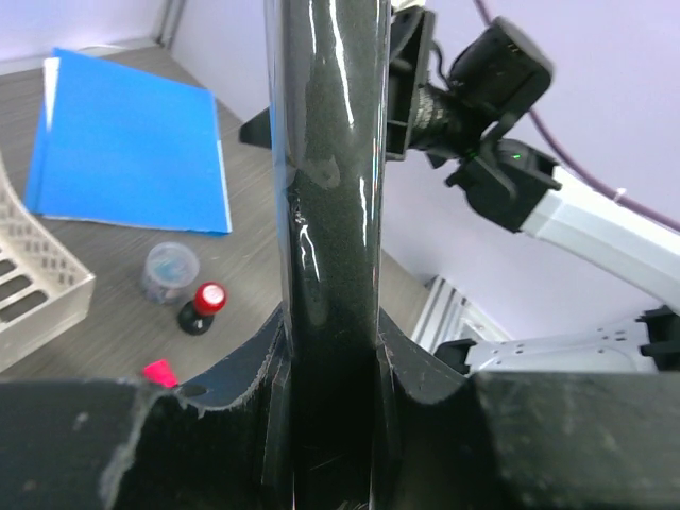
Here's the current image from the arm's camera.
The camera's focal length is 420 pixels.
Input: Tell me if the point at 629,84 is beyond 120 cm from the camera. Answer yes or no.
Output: No.
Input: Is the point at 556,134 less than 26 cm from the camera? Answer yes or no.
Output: No.
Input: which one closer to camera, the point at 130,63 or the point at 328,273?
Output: The point at 328,273.
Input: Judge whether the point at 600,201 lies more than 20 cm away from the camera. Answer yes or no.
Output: Yes.
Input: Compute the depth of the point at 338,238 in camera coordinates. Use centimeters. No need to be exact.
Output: Approximately 9 cm.
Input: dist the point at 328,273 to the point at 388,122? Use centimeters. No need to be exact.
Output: Approximately 22 cm.
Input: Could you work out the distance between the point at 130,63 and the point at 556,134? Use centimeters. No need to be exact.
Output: Approximately 72 cm.
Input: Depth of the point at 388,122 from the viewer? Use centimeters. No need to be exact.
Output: Approximately 28 cm.
